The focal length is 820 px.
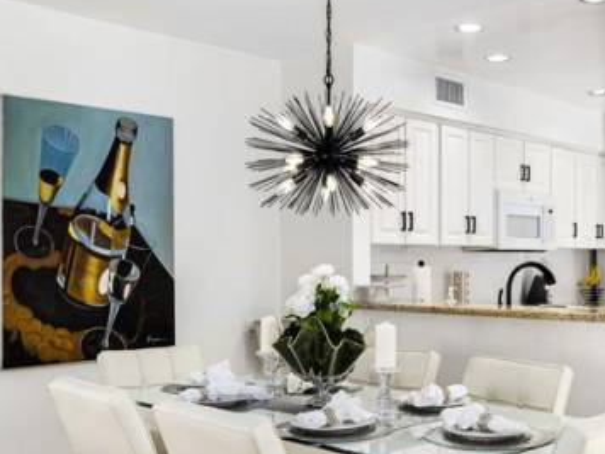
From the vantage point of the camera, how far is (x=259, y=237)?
16.9 feet

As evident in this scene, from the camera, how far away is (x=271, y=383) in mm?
3207

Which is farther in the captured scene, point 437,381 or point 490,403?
point 437,381

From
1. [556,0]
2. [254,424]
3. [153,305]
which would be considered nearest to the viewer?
[254,424]

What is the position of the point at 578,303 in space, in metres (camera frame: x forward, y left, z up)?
(6.63, -2.32, -0.63)

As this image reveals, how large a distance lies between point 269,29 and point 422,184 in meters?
1.27

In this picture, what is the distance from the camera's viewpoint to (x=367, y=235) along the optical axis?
15.7 feet

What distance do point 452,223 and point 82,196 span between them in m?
2.20

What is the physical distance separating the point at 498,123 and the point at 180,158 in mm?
2136

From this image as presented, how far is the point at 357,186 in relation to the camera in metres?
3.29

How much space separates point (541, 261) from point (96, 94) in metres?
3.60

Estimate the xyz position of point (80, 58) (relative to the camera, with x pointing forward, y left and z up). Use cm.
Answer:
(452, 109, 84)

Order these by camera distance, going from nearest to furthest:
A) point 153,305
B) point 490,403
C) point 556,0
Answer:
point 490,403 → point 556,0 → point 153,305

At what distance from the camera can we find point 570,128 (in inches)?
241

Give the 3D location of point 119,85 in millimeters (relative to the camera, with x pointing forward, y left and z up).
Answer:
(4649, 934, 732)

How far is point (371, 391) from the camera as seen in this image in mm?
3193

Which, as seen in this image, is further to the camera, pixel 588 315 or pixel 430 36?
pixel 430 36

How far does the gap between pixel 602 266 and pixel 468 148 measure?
2255 mm

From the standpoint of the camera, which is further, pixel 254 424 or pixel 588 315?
pixel 588 315

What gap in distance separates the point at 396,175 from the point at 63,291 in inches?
75.8

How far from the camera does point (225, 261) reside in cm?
499

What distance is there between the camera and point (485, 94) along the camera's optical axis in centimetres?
546

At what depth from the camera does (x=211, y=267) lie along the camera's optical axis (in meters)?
4.93
